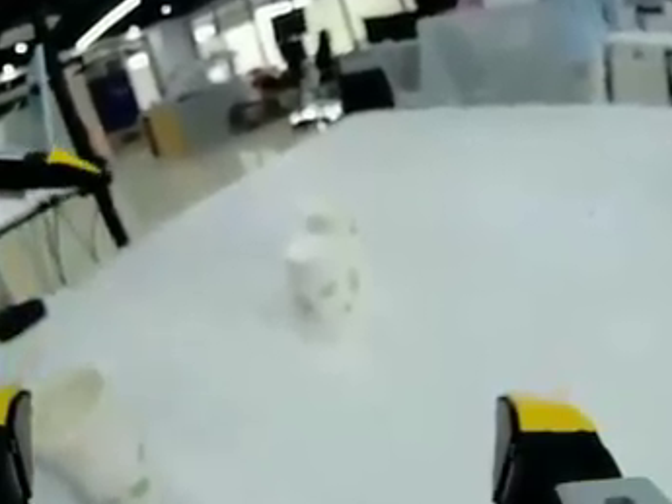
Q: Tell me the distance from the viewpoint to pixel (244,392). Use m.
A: approx. 0.329 m
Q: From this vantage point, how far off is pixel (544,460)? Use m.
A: approx. 0.077 m
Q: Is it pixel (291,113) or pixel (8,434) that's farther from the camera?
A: pixel (291,113)
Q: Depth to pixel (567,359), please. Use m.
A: approx. 0.280 m
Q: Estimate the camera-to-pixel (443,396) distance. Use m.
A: approx. 0.286 m
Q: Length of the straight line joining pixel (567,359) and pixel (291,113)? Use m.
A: approx. 5.460 m
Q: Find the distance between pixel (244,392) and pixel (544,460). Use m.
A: approx. 0.290 m
